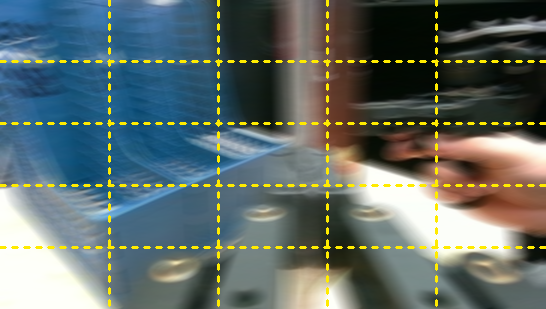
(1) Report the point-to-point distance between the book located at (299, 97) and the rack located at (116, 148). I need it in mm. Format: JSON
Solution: {"value_mm": 323}
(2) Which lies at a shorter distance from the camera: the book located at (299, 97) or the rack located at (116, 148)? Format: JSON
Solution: {"value": "book"}
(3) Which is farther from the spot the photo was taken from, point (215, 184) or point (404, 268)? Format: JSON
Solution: {"value": "point (215, 184)"}
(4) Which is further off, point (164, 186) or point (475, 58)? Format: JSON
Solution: {"value": "point (164, 186)"}
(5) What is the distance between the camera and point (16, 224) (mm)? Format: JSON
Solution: {"value_mm": 327}
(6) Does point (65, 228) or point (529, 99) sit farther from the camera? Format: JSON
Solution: {"value": "point (65, 228)"}
